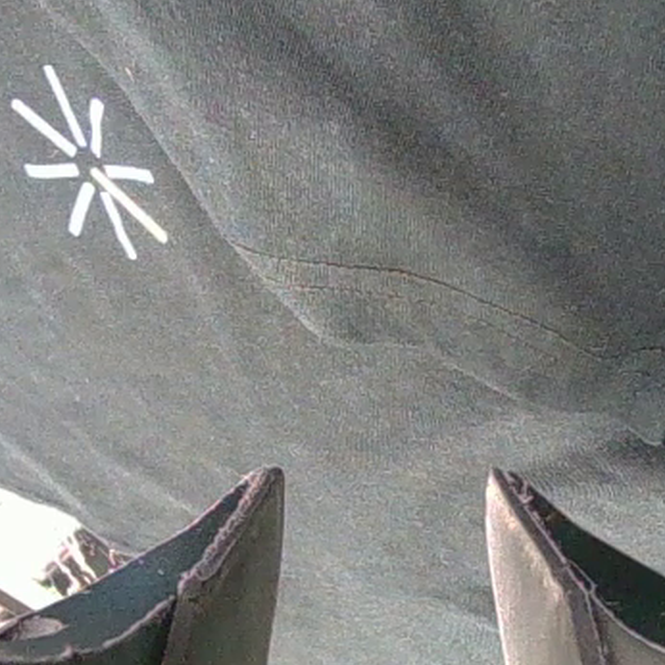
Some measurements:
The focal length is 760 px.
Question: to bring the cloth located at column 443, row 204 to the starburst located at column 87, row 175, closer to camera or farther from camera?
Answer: Farther

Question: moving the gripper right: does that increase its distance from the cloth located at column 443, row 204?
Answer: No

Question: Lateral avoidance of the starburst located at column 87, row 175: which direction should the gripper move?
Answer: Right

